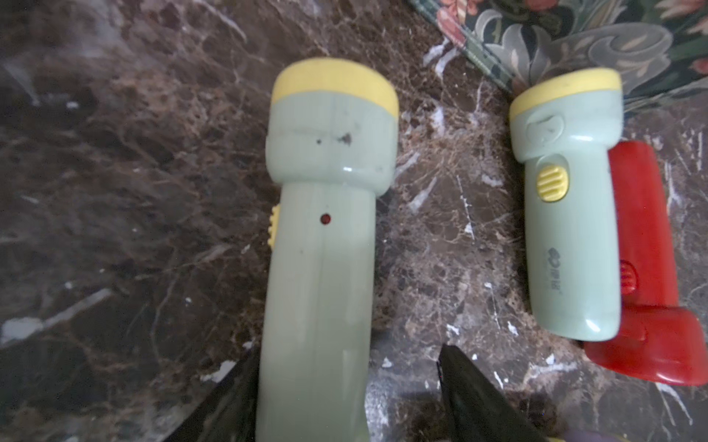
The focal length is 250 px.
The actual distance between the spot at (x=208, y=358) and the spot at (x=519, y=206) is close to 6.9 inches.
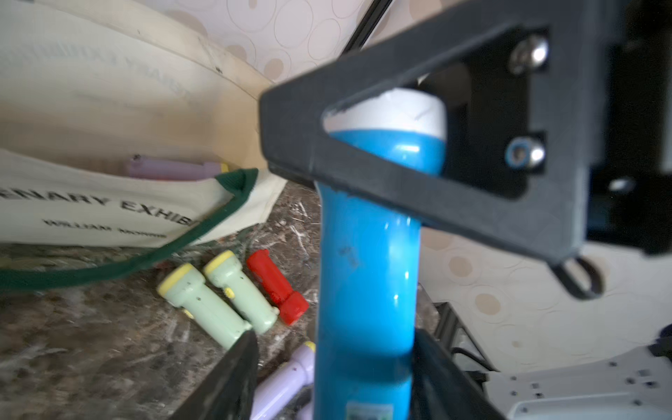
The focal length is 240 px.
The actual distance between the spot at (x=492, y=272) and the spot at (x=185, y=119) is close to 29.1 inches.
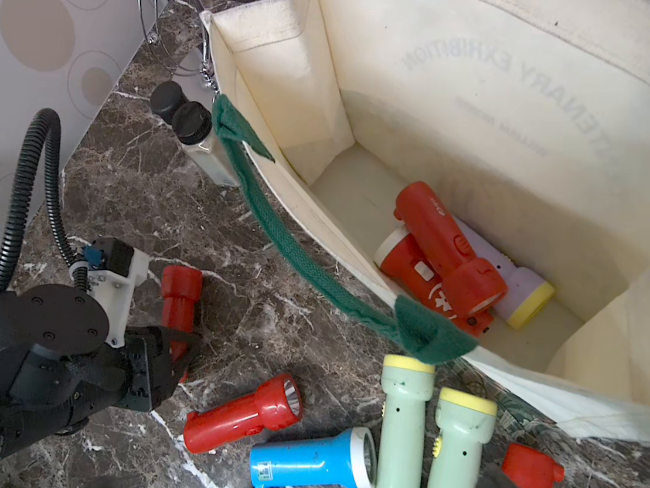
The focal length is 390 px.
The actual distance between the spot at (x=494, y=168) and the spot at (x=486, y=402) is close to 7.1 inches.
